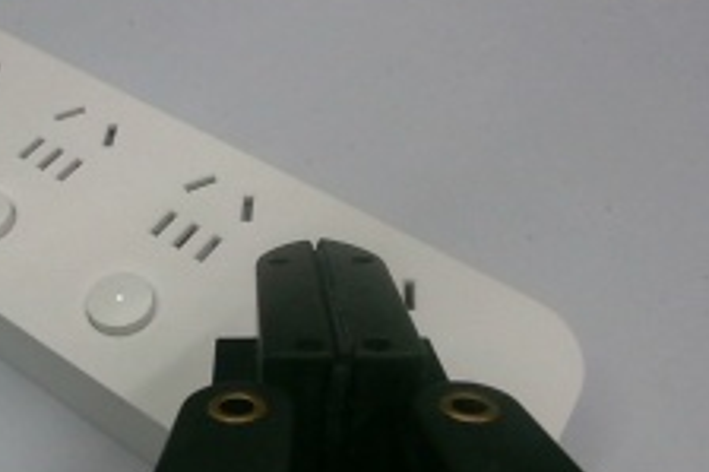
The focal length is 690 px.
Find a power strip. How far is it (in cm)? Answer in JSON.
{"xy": [61, 213], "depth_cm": 16.0}
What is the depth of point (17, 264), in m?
0.153
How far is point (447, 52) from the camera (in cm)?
23.3
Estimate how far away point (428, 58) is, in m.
0.231
